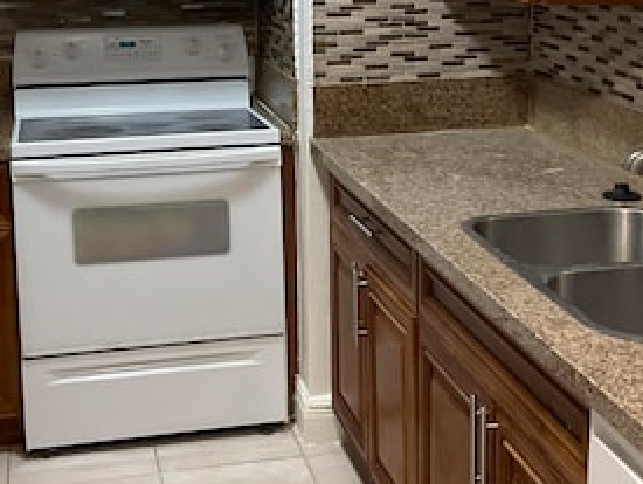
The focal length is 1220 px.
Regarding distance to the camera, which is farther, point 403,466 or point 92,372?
point 92,372

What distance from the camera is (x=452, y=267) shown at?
7.33 ft

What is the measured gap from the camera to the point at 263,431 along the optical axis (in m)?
3.66

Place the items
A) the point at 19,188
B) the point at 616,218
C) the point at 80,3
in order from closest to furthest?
the point at 616,218, the point at 19,188, the point at 80,3

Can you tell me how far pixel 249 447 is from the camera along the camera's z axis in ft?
11.7

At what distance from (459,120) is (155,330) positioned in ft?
3.43

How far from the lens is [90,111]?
3766 millimetres

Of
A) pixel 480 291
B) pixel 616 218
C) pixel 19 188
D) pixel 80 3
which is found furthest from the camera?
pixel 80 3

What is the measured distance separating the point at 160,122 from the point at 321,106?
0.53 m

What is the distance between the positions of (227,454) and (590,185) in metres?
1.35

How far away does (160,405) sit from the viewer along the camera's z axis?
354 cm

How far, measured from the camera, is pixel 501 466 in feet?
7.12

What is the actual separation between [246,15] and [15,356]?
1354 millimetres

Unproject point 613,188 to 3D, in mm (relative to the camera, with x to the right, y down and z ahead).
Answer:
(655, -121, 2724)

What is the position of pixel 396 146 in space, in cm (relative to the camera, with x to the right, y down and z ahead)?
(20, -26, 328)

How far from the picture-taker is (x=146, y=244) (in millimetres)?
3417

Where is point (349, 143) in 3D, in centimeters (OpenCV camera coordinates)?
(8, -27, 332)

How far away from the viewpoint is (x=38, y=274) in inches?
132

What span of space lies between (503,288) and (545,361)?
252 mm

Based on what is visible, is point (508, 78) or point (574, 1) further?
point (508, 78)

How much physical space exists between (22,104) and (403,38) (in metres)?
1.22

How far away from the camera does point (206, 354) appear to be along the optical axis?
11.6ft

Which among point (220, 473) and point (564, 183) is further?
point (220, 473)
